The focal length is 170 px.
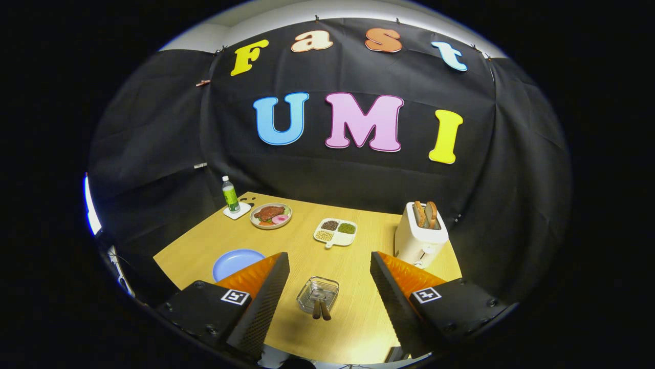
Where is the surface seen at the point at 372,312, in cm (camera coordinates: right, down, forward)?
(9.8, 33.5, 29.4)

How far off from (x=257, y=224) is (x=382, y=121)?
2.397ft

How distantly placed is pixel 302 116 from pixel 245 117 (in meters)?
0.376

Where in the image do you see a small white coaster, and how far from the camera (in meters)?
(238, 210), 0.758 meters

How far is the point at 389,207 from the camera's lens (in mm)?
816

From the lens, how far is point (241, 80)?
674 millimetres

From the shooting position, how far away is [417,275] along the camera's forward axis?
0.298ft

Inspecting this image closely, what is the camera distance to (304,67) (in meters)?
0.580

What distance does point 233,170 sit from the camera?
39.14 inches

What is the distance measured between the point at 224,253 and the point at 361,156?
73.4 cm

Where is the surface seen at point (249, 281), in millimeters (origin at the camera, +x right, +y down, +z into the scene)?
(-53, 67, 85)

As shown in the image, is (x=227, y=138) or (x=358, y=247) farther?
(x=227, y=138)

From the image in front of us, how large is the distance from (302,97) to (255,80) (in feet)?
1.174

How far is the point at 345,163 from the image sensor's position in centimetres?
77.4

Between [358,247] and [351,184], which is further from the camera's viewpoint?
[351,184]

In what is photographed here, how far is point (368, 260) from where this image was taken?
485 millimetres

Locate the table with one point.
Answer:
(358,317)

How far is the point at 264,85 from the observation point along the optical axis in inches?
26.36
